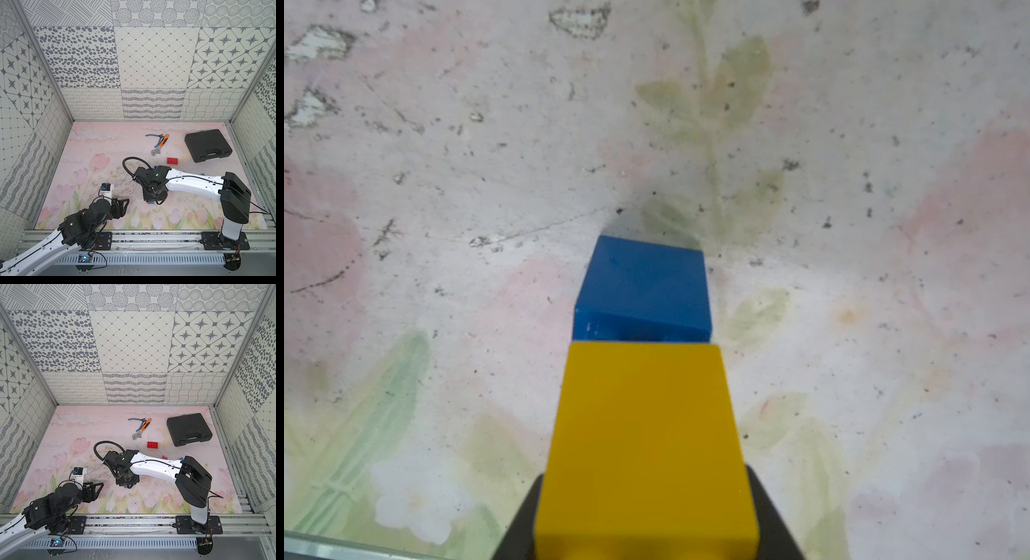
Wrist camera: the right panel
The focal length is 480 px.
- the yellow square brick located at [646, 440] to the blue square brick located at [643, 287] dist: 4.6 centimetres
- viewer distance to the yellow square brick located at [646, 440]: 8.3 centimetres
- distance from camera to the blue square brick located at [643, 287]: 12.2 centimetres
